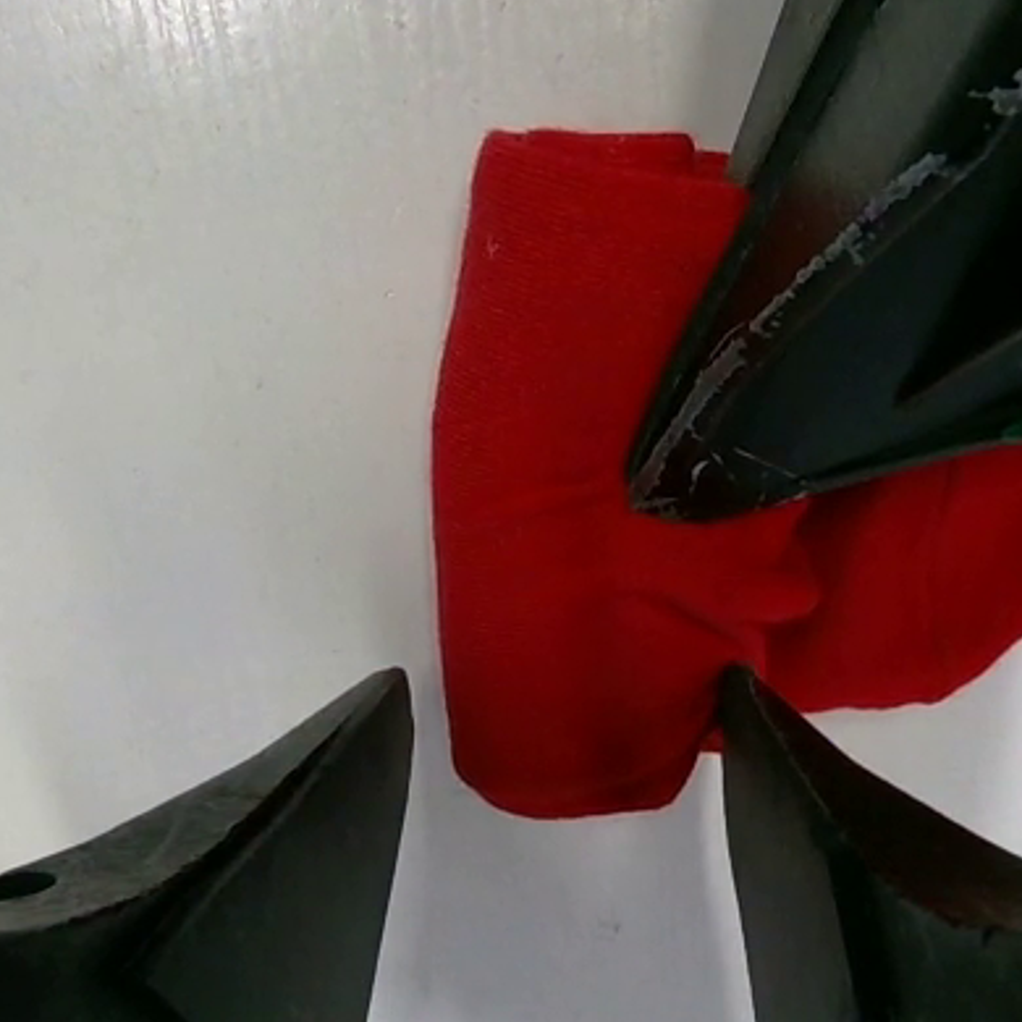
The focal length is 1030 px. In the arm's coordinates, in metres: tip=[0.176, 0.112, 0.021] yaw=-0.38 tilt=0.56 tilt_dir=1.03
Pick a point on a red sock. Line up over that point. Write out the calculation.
Red sock: at (596, 617)
Where the gripper would land: (561, 694)
Offset right in the picture ≈ 0.005 m
Offset up in the picture ≈ 0.015 m
Picture right, in the arm's axes = (cos(yaw), sin(yaw)) = (cos(-0.38), sin(-0.38)) = (0.929, -0.371)
Picture up, in the arm's axes = (-sin(yaw), cos(yaw)) = (0.371, 0.929)
Move = offset right · picture right + offset up · picture up = 0.005 · (0.929, -0.371) + 0.015 · (0.371, 0.929) = (0.010, 0.012) m
Goal = tip + move = (0.176, 0.112) + (0.010, 0.012) = (0.186, 0.124) m
Length of the move = √(0.010² + 0.012²) = 0.016 m
Already lined up (within 0.02 m)? 0.016 < 0.02, so yes
